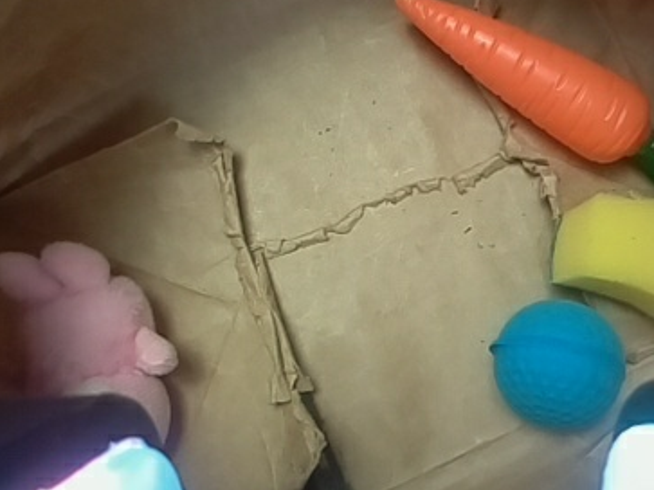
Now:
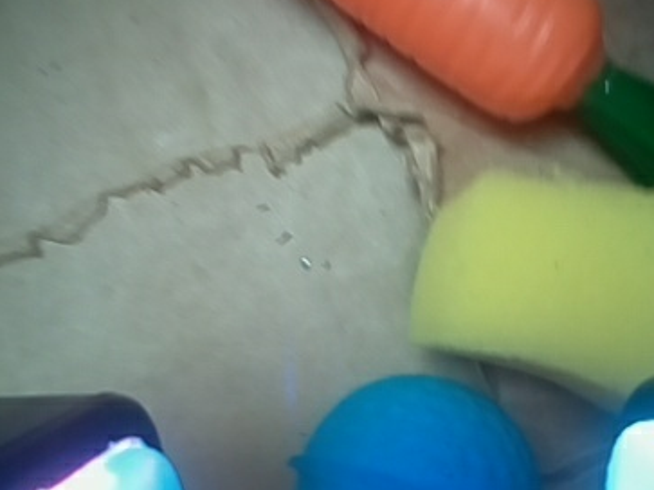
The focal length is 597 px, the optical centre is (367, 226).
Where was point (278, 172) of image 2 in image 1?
[463, 192]
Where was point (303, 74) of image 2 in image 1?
[475, 135]
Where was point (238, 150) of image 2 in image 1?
[440, 179]
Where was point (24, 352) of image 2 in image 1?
[321, 295]
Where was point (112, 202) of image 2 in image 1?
[367, 210]
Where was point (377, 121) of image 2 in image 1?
[520, 163]
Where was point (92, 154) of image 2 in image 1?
[355, 182]
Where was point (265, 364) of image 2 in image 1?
[461, 301]
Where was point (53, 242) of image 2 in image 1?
[335, 233]
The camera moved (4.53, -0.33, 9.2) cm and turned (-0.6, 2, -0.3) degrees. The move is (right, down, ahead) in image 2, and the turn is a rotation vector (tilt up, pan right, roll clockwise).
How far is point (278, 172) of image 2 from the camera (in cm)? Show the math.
In image 1: (463, 192)
Lens distortion: small
With the camera's turn undone = (463, 192) rotated by (0.6, -2, 0.3) degrees = (442, 186)
Parallax in x = 442 - 278 = 164 px
Pixels from centre = 442 - 367 = 75 px
Depth = (focal length * move right - pixels from centre * move ahead) / parallax = (597 * 4.53 - 75 * 9.2) / 164 = (2704.41 - 690) / 164 = 2014.41 / 164 = 12.3 cm
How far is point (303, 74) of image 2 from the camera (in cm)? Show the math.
In image 1: (475, 135)
Lens distortion: small
With the camera's turn undone = (475, 135) rotated by (0.6, -2, 0.3) degrees = (454, 130)
Parallax in x = 454 - 303 = 151 px
Pixels from centre = 454 - 367 = 87 px
Depth = (focal length * move right - pixels from centre * move ahead) / parallax = (597 * 4.53 - 87 * 9.2) / 151 = (2704.41 - 800.4) / 151 = 1904.01 / 151 = 12.6 cm
